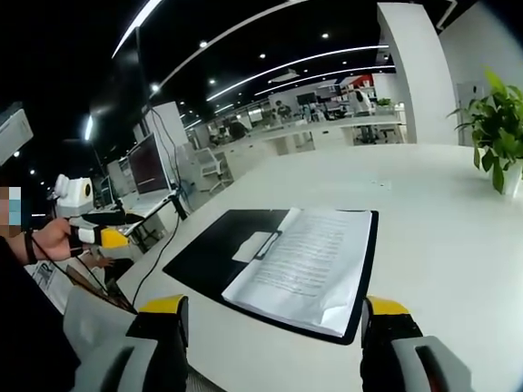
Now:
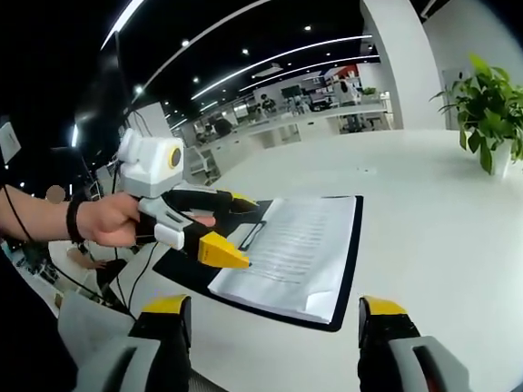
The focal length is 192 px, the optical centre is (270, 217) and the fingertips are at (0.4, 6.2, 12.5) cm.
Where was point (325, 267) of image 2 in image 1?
[340, 282]
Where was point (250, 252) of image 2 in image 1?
[265, 262]
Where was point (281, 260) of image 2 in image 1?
[296, 272]
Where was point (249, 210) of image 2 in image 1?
[264, 218]
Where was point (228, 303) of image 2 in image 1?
[242, 312]
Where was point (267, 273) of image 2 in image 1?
[282, 284]
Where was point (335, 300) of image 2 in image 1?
[349, 314]
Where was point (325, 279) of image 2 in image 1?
[340, 293]
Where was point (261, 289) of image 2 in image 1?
[276, 300]
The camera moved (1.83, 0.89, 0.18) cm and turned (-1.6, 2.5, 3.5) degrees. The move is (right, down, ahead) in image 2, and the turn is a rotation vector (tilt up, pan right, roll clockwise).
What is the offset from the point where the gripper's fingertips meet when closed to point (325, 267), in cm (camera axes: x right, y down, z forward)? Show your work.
Same point in image 1: (340, 282)
Lens distortion: small
With the camera's turn undone = (340, 282) rotated by (1.6, -2.5, -3.5) degrees = (334, 271)
Shift in x = 334 − 325 = 9 px, too small to triangulate
Depth ≈ 26.9 cm
Right of the camera ≈ 8.1 cm
Down from the camera ≈ 7.4 cm
From the fingertips = (right, down, depth) − fingertips = (8.1, 7.4, 26.9) − (0.4, 6.2, 12.5) = (7.7, 1.2, 14.4) cm
Between the fingers? no
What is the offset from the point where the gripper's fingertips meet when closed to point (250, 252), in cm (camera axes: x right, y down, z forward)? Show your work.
Same point in image 1: (265, 262)
Lens distortion: small
With the camera's turn undone = (265, 262) rotated by (1.6, -2.5, -3.5) degrees = (259, 257)
Shift in x = 259 − 250 = 9 px, too small to triangulate
Depth ≈ 36.4 cm
Right of the camera ≈ -3.9 cm
Down from the camera ≈ 6.8 cm
From the fingertips = (right, down, depth) − fingertips = (-3.9, 6.8, 36.4) − (0.4, 6.2, 12.5) = (-4.3, 0.6, 23.9) cm
Between the fingers? no
